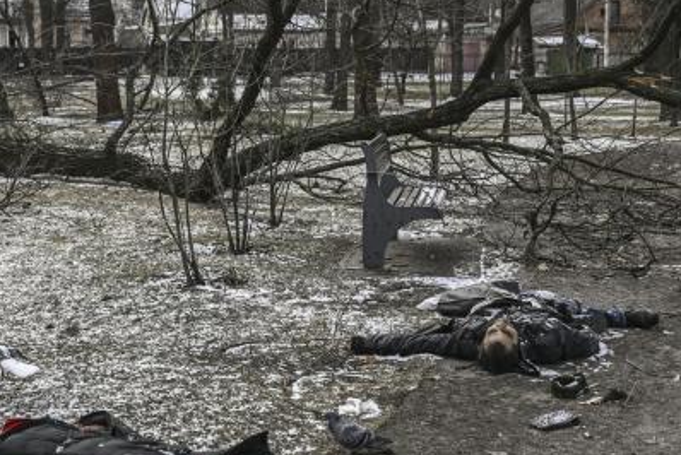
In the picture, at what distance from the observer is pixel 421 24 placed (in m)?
13.7

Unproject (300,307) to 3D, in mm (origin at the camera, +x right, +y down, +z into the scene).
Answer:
(-232, 458, 6239)

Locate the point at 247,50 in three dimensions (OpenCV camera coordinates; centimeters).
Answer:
(-71, -134, 822)

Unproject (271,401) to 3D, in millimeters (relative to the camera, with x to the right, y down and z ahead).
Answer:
(-291, 730, 4552)

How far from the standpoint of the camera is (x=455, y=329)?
208 inches

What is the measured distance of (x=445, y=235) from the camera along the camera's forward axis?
8.77 m

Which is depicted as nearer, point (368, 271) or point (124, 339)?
point (124, 339)

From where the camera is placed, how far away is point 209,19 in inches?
328

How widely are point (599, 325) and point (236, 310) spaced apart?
2.01 m

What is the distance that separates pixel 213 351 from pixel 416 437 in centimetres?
153

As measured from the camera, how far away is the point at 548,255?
7.82 m

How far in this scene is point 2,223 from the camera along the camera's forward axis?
9.10 meters

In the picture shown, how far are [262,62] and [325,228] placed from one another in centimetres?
166

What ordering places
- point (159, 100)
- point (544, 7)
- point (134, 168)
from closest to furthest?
point (159, 100) < point (134, 168) < point (544, 7)

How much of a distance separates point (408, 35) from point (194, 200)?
3981 mm

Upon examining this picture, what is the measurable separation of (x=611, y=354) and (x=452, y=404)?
1059 mm

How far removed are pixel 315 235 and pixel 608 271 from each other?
2.52m

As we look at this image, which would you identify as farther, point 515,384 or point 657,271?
point 657,271

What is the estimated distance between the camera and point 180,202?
34.9 feet

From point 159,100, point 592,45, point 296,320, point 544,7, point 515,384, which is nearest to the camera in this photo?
point 515,384

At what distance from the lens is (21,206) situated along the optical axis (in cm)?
1006

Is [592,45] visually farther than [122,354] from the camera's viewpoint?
Yes

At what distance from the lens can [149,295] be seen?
21.4 ft
